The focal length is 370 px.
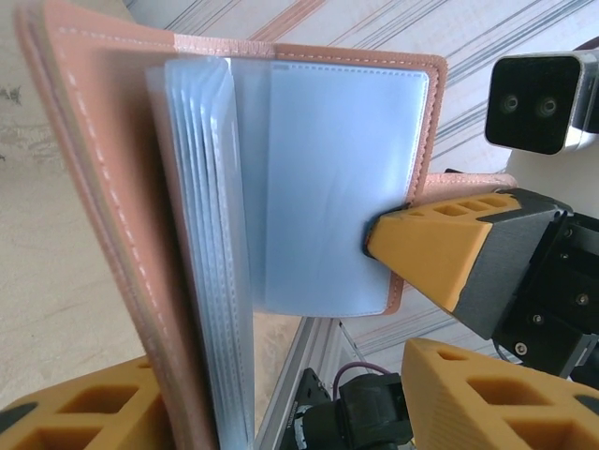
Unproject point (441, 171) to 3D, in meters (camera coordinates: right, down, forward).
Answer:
(0.258, -0.091, 0.645)

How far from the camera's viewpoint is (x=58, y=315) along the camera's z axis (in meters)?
0.285

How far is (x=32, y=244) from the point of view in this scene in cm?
29.3

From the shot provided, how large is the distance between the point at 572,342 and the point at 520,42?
58.9cm

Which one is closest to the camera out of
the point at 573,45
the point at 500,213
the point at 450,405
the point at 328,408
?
the point at 450,405

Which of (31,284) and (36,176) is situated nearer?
(31,284)

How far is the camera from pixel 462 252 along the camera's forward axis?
0.124m

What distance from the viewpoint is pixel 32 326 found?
265 millimetres

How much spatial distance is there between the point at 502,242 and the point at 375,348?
2.315 feet

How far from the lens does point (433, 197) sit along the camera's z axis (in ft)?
0.485

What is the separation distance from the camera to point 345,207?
0.422 ft

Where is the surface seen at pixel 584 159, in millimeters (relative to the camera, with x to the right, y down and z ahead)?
(124, -27, 155)

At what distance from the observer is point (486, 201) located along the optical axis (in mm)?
150

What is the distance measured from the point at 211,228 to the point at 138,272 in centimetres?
1.3

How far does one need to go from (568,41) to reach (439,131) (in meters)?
0.221

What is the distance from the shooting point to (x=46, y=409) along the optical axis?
2.45 inches

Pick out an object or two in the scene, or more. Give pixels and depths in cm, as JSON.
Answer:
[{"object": "card holder", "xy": [94, 187], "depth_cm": 4.5}]
